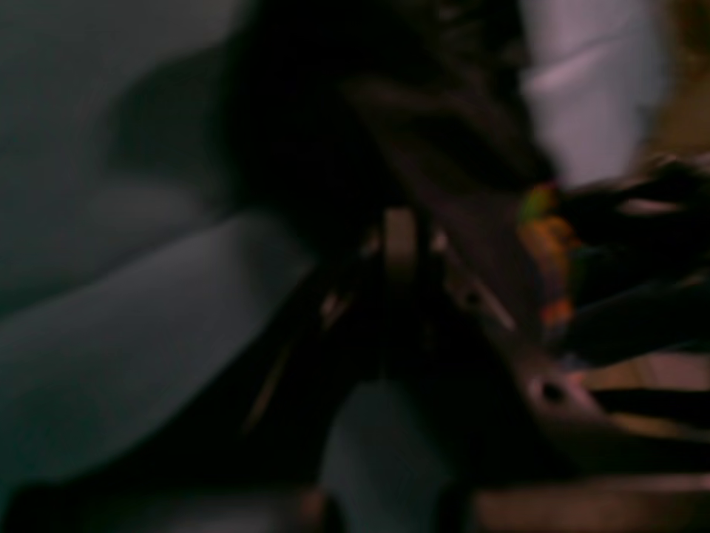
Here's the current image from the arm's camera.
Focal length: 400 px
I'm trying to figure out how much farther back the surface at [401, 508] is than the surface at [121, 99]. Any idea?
1.1 inches.
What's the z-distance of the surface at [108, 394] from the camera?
4.8 inches.
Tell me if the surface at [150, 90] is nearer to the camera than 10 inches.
Yes.
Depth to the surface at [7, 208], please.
4.7 inches.
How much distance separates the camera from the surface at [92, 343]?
4.9 inches.
